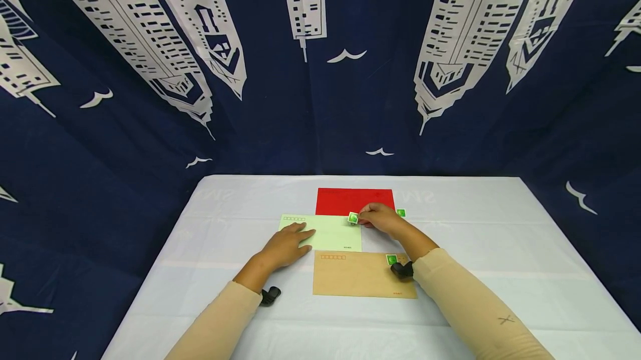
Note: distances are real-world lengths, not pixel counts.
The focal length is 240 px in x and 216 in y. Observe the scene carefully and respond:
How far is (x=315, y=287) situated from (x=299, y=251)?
0.312 feet

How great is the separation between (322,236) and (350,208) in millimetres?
119

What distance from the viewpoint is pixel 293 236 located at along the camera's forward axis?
0.543 m

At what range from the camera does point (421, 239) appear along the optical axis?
46.5 cm

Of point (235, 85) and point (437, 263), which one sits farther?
point (235, 85)

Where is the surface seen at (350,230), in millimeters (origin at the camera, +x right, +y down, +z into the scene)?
(95, 147, 626)

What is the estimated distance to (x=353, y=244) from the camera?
595 mm

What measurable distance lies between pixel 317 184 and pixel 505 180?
0.566m

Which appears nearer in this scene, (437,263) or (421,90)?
(437,263)

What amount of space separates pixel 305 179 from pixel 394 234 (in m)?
0.348

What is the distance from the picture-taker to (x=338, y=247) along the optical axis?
0.592m

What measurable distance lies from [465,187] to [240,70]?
2.260 ft

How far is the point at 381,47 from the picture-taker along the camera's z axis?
1.506 ft

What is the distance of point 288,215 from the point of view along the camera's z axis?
0.659m

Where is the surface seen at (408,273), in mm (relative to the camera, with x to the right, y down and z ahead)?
(192, 210, 484)

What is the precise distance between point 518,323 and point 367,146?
49.7 centimetres

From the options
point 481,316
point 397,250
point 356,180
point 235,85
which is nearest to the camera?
point 481,316

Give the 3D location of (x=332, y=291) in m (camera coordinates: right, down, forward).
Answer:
(0.041, 0.266, 0.517)

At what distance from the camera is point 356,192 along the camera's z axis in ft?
2.332

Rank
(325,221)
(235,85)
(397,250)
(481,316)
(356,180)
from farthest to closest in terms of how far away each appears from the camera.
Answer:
1. (356,180)
2. (325,221)
3. (397,250)
4. (235,85)
5. (481,316)

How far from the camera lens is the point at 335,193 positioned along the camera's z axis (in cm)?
71.3

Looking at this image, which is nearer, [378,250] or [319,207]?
[378,250]

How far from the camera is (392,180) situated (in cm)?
75.4
